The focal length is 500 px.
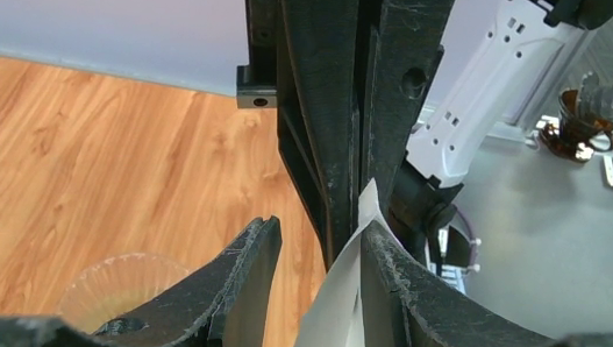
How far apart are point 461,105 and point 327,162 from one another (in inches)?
14.88

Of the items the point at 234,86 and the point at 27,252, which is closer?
the point at 27,252

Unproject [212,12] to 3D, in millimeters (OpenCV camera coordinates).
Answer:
(-146, -251, 784)

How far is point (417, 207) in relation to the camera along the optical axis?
544 mm

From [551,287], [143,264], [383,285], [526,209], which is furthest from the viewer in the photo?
[526,209]

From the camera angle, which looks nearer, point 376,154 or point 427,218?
point 376,154

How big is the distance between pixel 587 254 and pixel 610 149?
0.215 metres

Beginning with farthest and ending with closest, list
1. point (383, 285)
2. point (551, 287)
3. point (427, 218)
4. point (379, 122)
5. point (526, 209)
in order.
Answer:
point (526, 209), point (551, 287), point (427, 218), point (379, 122), point (383, 285)

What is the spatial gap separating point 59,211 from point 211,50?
1.189ft

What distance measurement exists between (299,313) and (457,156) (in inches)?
9.67

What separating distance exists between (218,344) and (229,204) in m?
0.597

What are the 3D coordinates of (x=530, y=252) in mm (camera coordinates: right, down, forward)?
(310, 108, 685)

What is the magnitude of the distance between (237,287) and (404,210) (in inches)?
18.71

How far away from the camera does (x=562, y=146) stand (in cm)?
84.0

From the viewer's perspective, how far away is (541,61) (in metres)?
0.458

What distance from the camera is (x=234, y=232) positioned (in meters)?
0.630

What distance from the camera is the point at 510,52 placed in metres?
0.462

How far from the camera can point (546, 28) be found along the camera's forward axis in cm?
43.7

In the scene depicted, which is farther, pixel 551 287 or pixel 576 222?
pixel 576 222

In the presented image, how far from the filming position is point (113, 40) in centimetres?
82.7

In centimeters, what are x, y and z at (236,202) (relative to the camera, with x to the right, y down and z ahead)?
(-9.1, 3.7, 66.2)

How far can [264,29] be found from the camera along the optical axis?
0.168 m

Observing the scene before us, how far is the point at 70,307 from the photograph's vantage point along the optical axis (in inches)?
13.19
